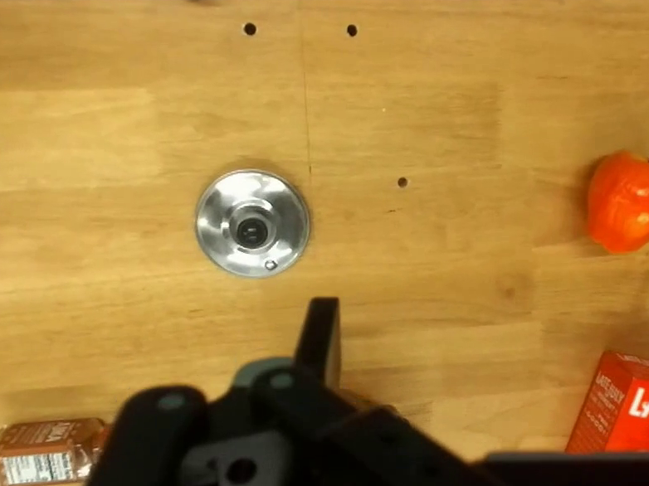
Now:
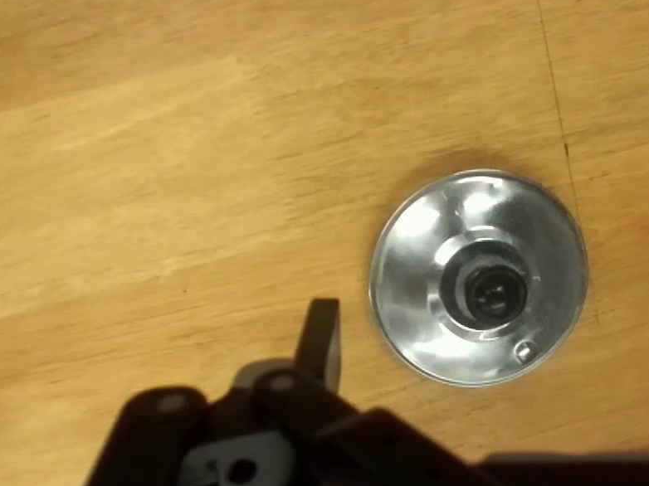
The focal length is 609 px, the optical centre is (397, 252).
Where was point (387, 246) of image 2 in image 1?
[208, 197]
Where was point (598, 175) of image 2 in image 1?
[325, 185]
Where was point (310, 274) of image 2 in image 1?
[166, 203]
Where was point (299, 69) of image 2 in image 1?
[178, 101]
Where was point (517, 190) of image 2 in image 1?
[278, 184]
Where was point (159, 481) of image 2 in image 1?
on the gripper
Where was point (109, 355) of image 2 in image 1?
[55, 221]
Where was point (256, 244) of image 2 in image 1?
[141, 182]
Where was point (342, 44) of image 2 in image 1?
[202, 94]
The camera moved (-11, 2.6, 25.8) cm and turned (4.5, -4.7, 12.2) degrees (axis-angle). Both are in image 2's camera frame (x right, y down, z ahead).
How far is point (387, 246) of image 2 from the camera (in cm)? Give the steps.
Match in image 1: (208, 197)
Lens distortion: small
With the camera's turn undone = (208, 197) rotated by (-4.5, 4.7, -12.2) degrees = (259, 280)
Disparity in x = 259 - 387 = -128 px
Pixels from centre = 259 - 397 = -138 px
Depth = (focal length × move right - pixels from centre × move ahead) / disparity = (609 × (-11) - (-138) × 25.8) / (-128) = (-6699 - (-3560.4)) / (-128) = -3138.6 / (-128) = 24.5 cm
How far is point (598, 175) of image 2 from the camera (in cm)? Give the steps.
Match in image 1: (325, 185)
Lens distortion: small
With the camera's turn undone = (325, 185) rotated by (-4.5, 4.7, -12.2) degrees = (368, 244)
Disparity in x = 368 - 598 = -230 px
Pixels from centre = 368 - 397 = -29 px
Depth = (focal length × move right - pixels from centre × move ahead) / disparity = (609 × (-11) - (-29) × 25.8) / (-230) = (-6699 - (-748.2)) / (-230) = -5950.8 / (-230) = 25.9 cm
